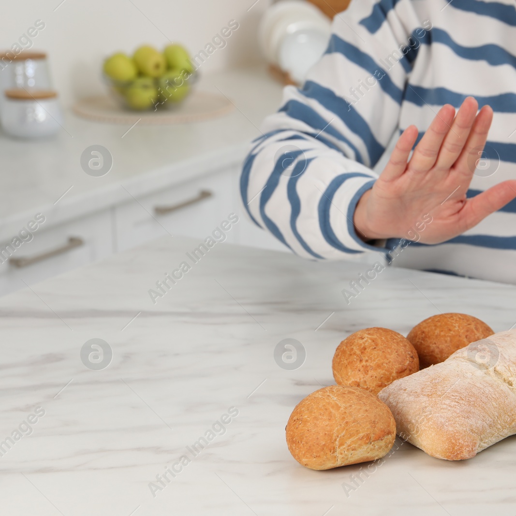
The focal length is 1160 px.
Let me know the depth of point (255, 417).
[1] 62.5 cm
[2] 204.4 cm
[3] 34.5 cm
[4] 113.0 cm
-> [4]
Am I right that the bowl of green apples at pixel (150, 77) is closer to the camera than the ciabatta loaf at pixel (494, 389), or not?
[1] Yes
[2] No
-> [2]
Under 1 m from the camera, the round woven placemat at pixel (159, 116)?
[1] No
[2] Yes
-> [1]
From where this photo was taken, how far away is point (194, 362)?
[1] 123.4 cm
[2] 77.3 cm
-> [1]
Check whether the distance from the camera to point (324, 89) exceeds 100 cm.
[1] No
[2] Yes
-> [2]
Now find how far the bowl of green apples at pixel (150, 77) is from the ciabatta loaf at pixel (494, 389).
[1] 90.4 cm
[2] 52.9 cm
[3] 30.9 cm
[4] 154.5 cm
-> [4]
